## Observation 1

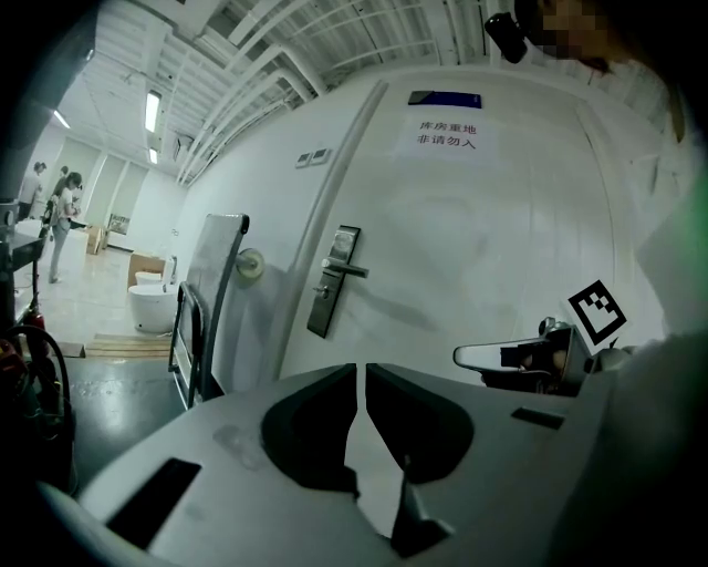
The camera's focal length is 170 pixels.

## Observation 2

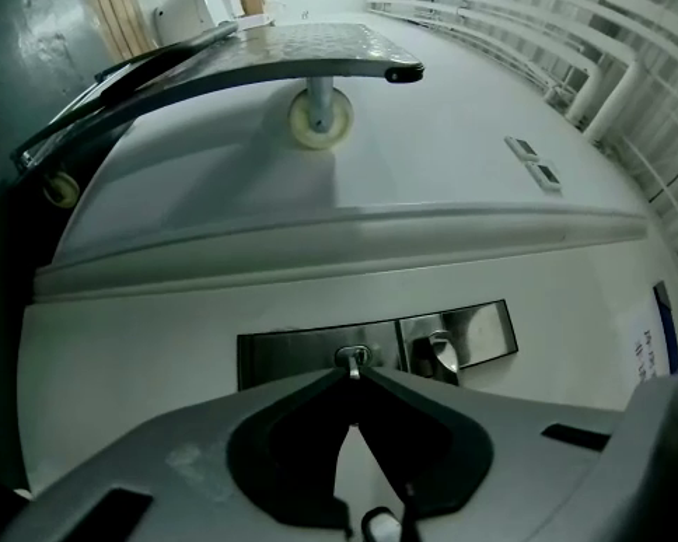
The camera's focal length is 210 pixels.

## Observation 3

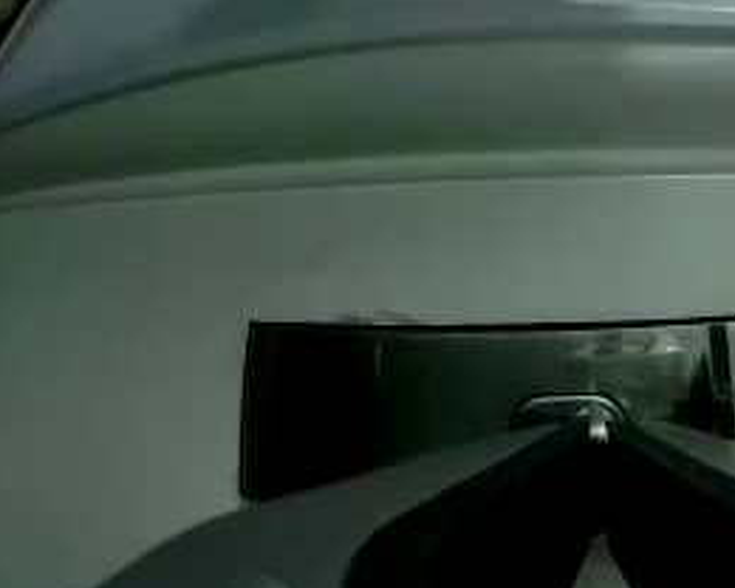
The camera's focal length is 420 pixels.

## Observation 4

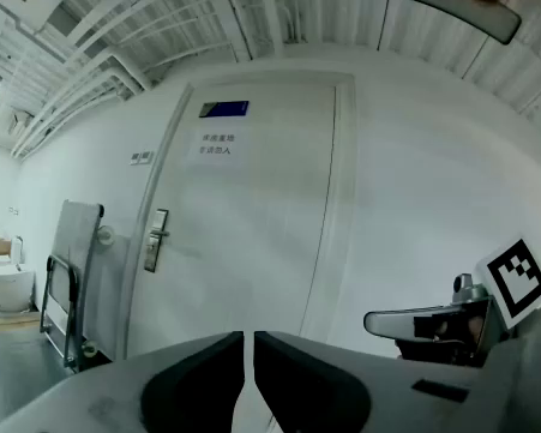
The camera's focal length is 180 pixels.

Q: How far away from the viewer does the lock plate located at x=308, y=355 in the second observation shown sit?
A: 21 centimetres
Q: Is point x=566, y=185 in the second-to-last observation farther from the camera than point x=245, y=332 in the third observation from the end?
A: No
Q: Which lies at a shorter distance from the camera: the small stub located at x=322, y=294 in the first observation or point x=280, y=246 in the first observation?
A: The small stub located at x=322, y=294 in the first observation
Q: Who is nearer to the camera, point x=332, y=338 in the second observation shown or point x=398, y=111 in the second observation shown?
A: Point x=332, y=338 in the second observation shown
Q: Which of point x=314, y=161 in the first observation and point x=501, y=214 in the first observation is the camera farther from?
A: Point x=314, y=161 in the first observation
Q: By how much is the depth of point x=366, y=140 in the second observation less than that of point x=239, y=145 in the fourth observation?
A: 46 centimetres
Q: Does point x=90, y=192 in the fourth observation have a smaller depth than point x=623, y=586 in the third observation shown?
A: No
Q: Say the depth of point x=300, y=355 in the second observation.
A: 21 centimetres
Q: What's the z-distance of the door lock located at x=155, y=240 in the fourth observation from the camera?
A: 80 centimetres
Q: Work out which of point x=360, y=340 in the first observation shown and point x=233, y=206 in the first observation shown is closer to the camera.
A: Point x=360, y=340 in the first observation shown
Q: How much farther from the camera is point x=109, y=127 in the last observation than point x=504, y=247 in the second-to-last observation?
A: 106 centimetres
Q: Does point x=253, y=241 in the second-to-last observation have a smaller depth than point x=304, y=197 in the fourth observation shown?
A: Yes
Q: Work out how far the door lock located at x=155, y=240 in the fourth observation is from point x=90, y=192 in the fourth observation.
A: 95 centimetres
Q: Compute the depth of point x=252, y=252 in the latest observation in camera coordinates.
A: 74 centimetres
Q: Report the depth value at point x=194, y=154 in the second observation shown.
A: 43 centimetres
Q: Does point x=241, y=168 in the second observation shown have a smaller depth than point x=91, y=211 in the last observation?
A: Yes
